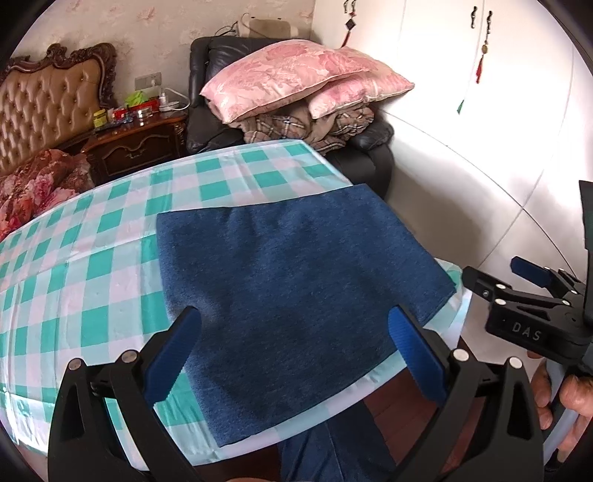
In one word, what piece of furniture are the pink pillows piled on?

Armchair

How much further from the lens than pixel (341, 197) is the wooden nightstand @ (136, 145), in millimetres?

Looks like 503 millimeters.

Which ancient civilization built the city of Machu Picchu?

Machu Picchu was built by the Inca.

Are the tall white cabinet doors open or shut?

Shut

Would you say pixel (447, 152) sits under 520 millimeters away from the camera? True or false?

false

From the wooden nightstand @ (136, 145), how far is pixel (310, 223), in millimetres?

1041 millimeters

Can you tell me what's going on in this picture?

Dark gripper jaws are near a blue cloth spread on a teal and white checkered table covering, in a room with a bed, a nightstand, a black armchair and white cabinets.

